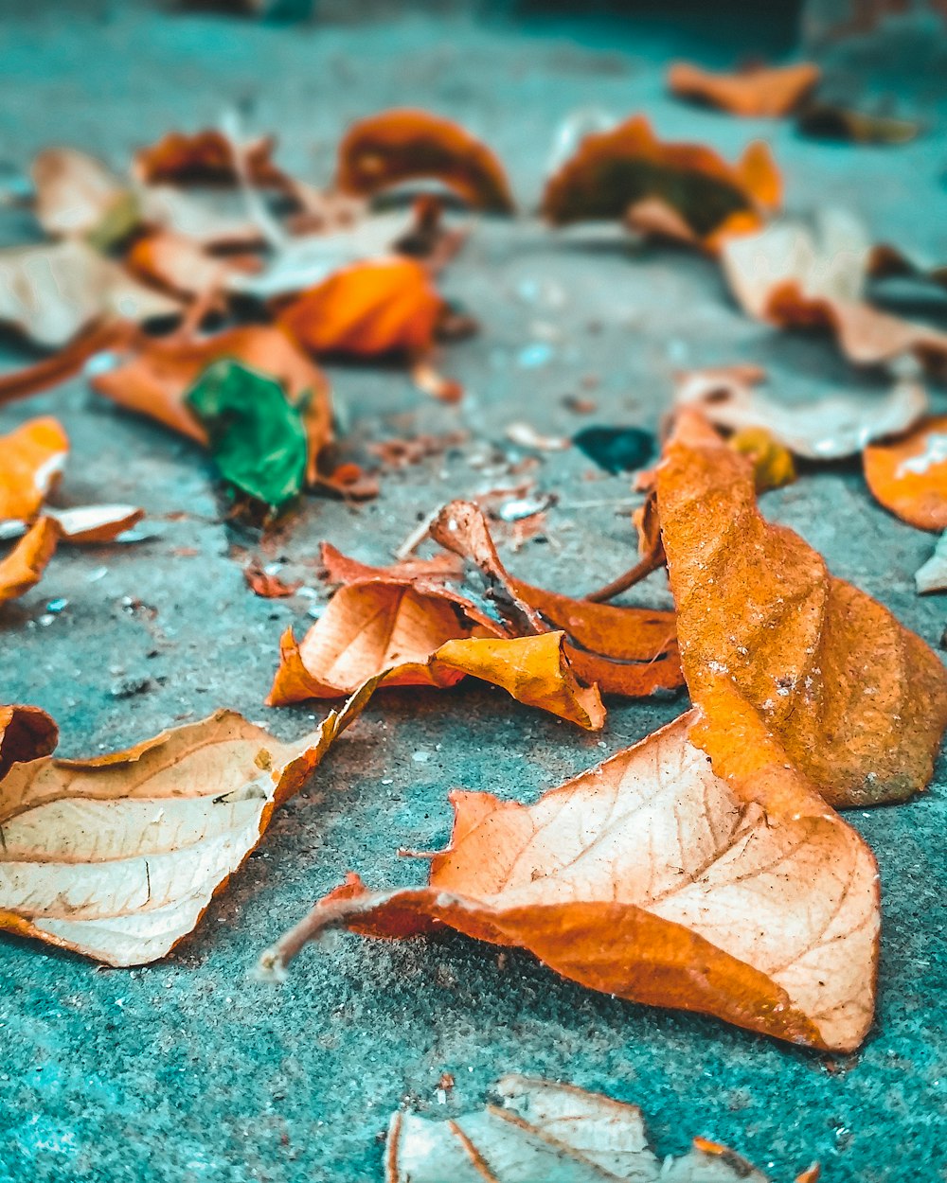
Operator: I'm curious how wide the leaf fragment at [656, 891] is. [cm]
Robot: 4.4 centimetres
Operator: If I'm looking through this camera, how far away is the leaf fragment at [656, 891] (cm)?
Robot: 27.1 centimetres
Operator: Determine the distance from the green leaf at [251, 431] to the leaf fragment at [656, 891]. [cm]
Robot: 18.5 centimetres
